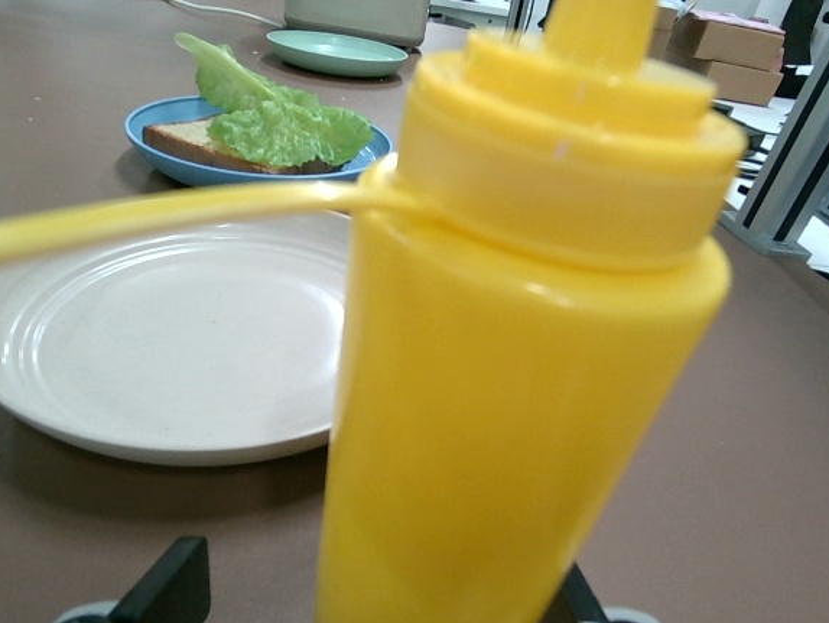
[request] Suppose a detector swapped the horizontal pixel positions of the lettuce leaf at pixel (275,123) and the yellow squeeze bottle at pixel (524,324), with x growing rightward. Would the x-value it gives the lettuce leaf at pixel (275,123) be too large or too small?
[reply] too large
[request] If the image is read out row by row starting from the top, is the bread at pixel (185,140) reached before the yellow squeeze bottle at pixel (524,324)?
[reply] yes
[request] If the yellow squeeze bottle at pixel (524,324) were turned to face the lettuce leaf at pixel (275,123), would it be facing to the left or right in the photo?
[reply] left
[request] If an editor dragged the two together until they overlapped, respecting occlusion by depth, which of the yellow squeeze bottle at pixel (524,324) or the lettuce leaf at pixel (275,123) would stay fully visible?
[reply] the yellow squeeze bottle
[request] If the photo were flipped upside down, which of the lettuce leaf at pixel (275,123) or the yellow squeeze bottle at pixel (524,324) would end up nearer the top edge?
[reply] the yellow squeeze bottle
